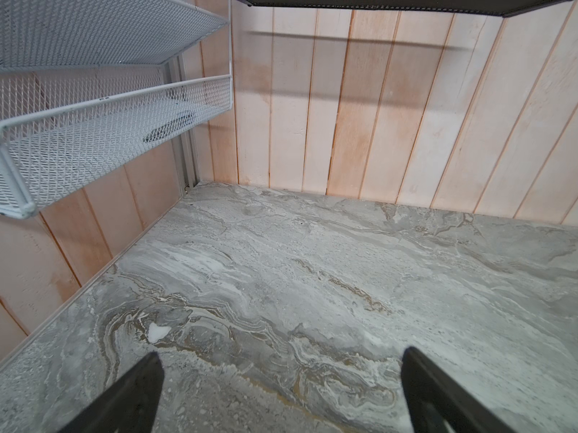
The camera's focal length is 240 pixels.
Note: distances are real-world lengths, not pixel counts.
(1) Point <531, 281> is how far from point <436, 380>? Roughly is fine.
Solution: Roughly 0.33m
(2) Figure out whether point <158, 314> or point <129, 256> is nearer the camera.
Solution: Point <158, 314>
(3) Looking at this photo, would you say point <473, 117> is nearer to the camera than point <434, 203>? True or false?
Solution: True
